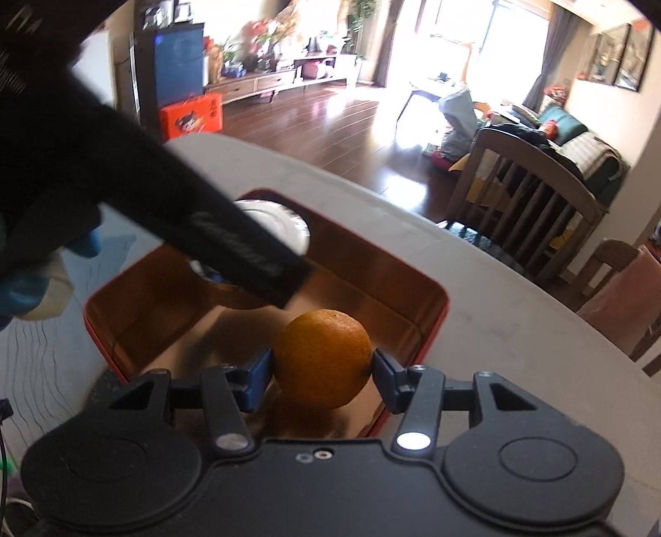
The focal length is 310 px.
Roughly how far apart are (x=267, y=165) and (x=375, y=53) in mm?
4458

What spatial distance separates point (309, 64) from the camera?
111.49 inches

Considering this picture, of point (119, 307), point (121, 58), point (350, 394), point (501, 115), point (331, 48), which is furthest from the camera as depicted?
point (331, 48)

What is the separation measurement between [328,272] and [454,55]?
4639 millimetres

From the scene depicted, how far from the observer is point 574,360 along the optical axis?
26.3 centimetres

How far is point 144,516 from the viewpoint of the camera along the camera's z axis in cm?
3.2

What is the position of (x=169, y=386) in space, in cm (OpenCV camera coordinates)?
(-4.7, 3.2, 8.1)

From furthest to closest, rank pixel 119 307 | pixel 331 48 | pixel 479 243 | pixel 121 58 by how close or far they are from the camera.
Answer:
1. pixel 331 48
2. pixel 121 58
3. pixel 479 243
4. pixel 119 307

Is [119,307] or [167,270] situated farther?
[167,270]

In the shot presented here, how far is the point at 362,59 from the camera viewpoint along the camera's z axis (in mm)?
3447

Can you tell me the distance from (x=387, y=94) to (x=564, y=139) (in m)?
2.609

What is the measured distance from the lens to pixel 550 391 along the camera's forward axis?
0.235m

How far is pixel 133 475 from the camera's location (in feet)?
0.132

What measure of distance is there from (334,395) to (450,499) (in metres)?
0.086

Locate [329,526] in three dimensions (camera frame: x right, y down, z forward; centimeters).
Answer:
(0.1, 3.8, 3.7)

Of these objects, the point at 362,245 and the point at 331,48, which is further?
the point at 331,48

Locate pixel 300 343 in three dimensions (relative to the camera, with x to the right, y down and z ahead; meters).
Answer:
(-0.010, 0.025, 0.126)

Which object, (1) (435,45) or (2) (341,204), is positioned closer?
(2) (341,204)

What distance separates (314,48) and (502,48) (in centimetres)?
257.1

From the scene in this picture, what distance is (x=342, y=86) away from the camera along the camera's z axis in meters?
3.539

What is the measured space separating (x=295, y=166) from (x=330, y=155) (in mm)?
1810

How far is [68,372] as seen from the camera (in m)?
0.182

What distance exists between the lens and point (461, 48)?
9.903 feet
